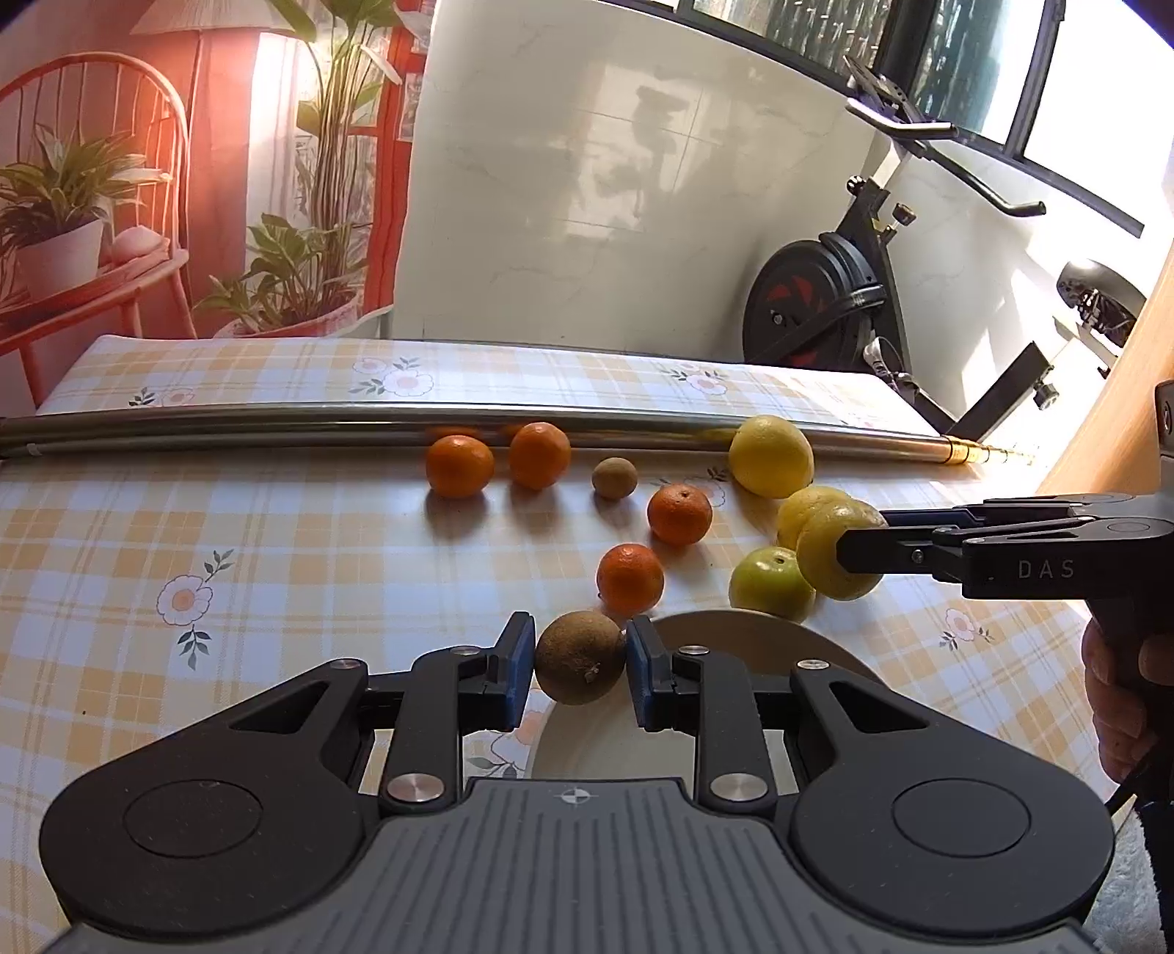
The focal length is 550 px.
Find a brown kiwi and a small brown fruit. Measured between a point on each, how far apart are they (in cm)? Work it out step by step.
Brown kiwi: pixel (580, 647), depth ≈ 13.8 cm
Small brown fruit: pixel (613, 478), depth ≈ 33.2 cm
Gap in the image plane ≈ 5.4 cm
Depth gap = 33.2 - 13.8 = 19.4 cm
Distance = √(gap in the image plane² + depth gap²) = √(5.4² + 19.4²) = 20.1 cm
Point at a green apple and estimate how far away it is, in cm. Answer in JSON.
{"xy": [768, 581], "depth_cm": 26.5}
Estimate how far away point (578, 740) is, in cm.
20.7
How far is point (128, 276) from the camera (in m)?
0.54
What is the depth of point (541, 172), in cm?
119.3
